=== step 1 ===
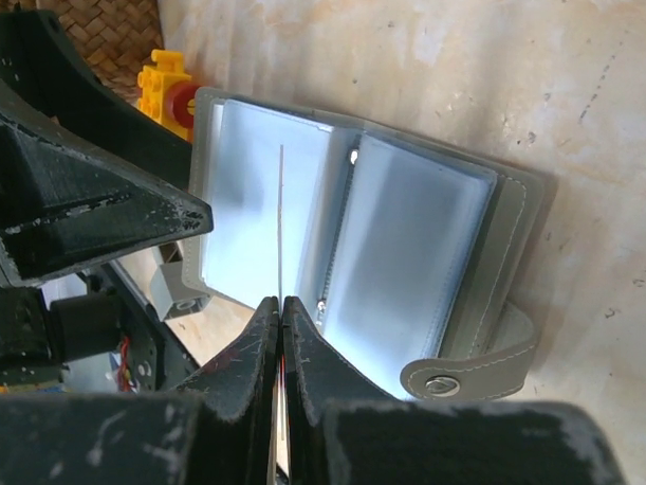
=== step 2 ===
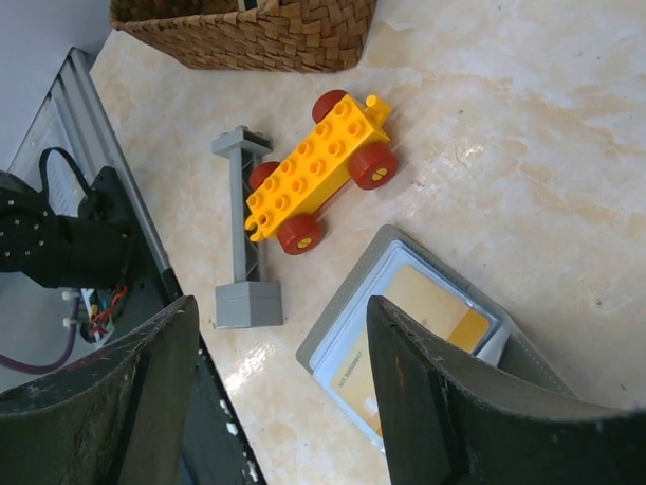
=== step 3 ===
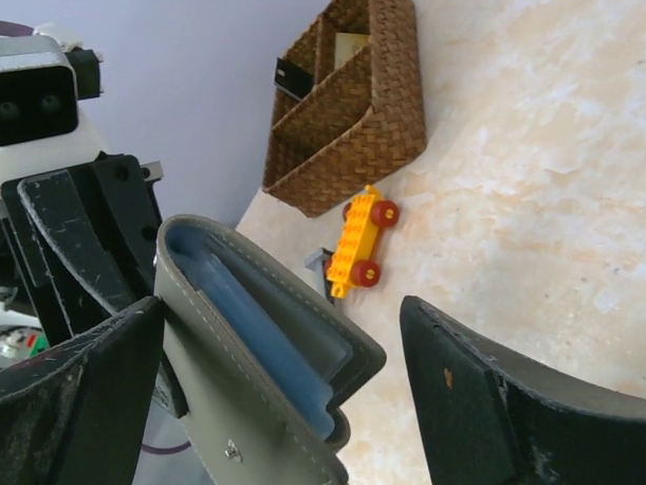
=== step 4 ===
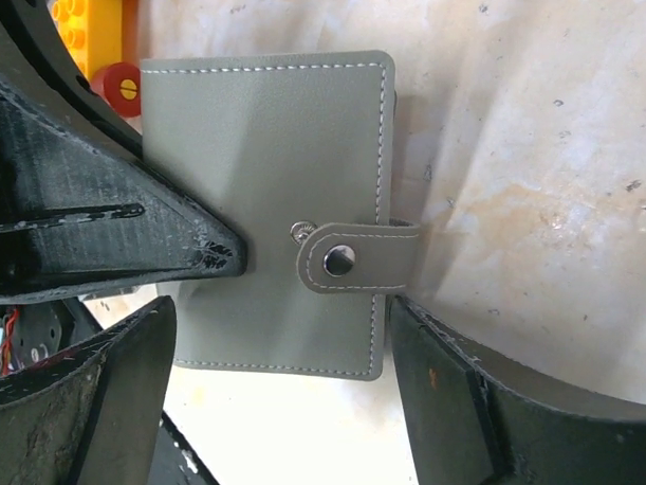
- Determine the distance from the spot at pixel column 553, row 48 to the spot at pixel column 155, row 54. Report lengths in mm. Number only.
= 186
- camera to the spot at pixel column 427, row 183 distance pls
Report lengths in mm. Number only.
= 149
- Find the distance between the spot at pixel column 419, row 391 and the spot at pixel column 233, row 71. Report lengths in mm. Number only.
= 99
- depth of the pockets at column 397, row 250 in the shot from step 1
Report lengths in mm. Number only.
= 170
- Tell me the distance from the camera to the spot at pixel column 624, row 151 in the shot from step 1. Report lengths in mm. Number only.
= 125
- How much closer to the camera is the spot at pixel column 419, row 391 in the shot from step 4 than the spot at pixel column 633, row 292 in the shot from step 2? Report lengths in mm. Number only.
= 83
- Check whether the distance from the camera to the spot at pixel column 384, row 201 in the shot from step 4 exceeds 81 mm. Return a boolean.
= true
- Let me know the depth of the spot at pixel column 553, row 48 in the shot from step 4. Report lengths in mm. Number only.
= 126
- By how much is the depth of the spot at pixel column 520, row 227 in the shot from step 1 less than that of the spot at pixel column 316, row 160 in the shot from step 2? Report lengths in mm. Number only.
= 126
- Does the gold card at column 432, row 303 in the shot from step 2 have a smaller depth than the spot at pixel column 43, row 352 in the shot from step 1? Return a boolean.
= true
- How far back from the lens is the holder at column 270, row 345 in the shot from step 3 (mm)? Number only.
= 120
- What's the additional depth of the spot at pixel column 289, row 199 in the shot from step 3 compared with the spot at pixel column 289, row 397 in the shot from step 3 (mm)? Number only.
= 443
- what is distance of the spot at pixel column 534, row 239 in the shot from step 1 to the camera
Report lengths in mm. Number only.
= 146
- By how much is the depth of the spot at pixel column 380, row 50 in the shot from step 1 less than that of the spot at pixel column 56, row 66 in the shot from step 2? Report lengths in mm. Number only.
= 383
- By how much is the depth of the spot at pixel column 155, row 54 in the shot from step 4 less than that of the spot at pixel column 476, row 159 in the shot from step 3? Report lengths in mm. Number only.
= 191
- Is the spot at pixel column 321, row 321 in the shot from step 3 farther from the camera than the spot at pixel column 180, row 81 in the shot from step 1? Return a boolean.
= false
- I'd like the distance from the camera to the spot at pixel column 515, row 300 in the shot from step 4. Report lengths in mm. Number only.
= 136
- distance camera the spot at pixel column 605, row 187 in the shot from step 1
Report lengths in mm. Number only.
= 129
